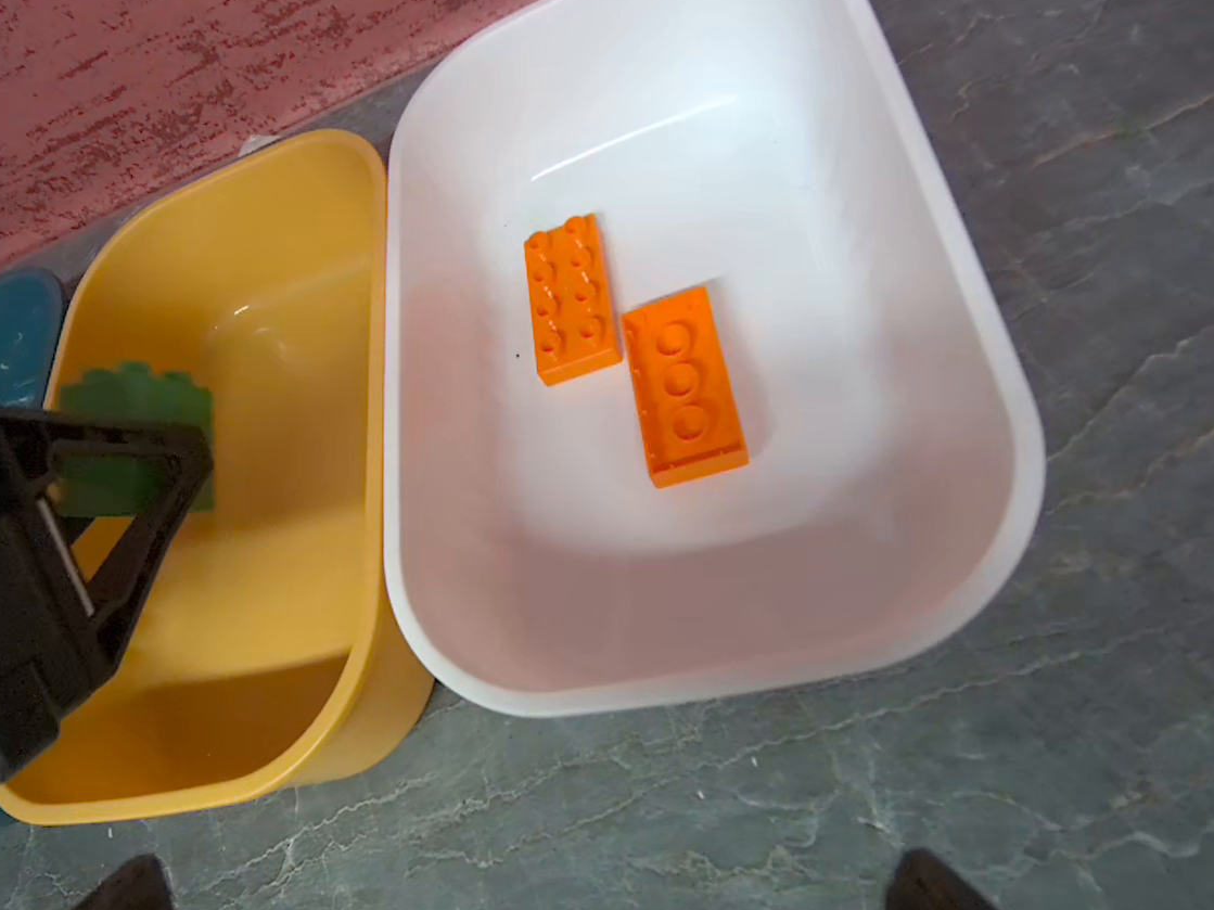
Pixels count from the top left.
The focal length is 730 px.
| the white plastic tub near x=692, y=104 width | 6.4 inches. |
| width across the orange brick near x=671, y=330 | 1.2 inches. |
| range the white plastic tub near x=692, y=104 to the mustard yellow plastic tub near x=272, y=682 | 10.8 inches. |
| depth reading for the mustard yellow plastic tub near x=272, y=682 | 11.3 inches. |
